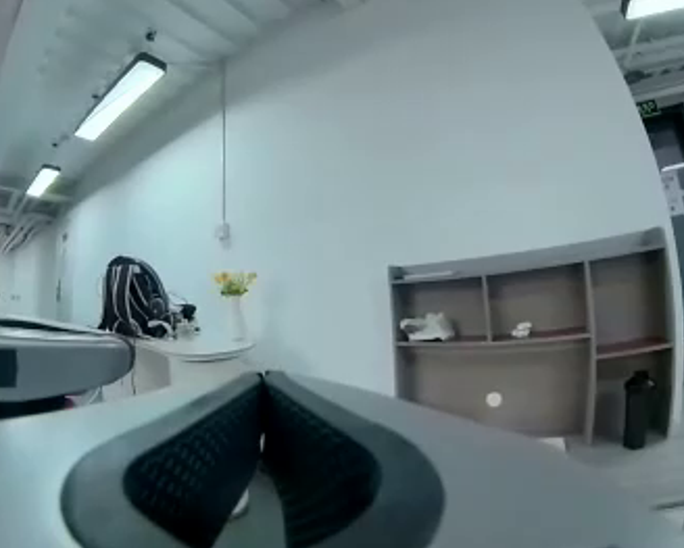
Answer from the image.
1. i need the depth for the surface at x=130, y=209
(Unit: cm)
240.0 cm, roughly.
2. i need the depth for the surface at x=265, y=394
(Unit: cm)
10.4 cm, roughly.
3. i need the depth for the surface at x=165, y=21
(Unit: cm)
135.2 cm, roughly.
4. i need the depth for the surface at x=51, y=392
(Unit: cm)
11.3 cm, roughly.
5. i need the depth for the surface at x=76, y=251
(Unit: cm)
316.3 cm, roughly.
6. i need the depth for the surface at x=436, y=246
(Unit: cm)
119.4 cm, roughly.
